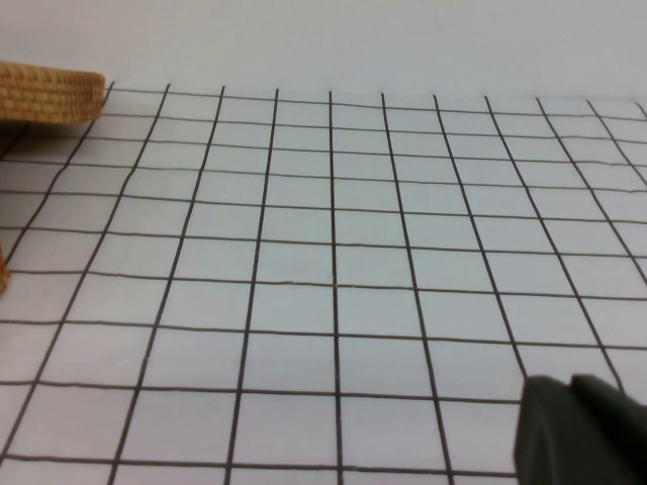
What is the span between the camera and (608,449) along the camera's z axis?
0.088 meters

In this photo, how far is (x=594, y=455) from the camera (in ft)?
0.282
